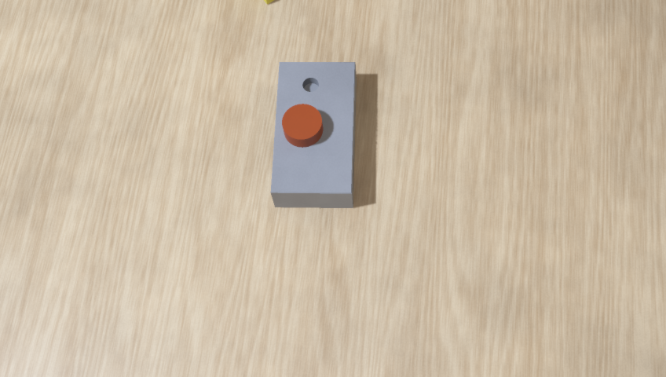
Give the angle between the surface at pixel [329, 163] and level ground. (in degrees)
0
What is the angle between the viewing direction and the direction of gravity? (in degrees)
24
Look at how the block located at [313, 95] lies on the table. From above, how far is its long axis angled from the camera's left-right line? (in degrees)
88
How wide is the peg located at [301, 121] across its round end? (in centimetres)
2.4
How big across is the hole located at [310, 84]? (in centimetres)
1.0
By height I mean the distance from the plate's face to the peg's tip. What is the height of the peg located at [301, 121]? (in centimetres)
1.1
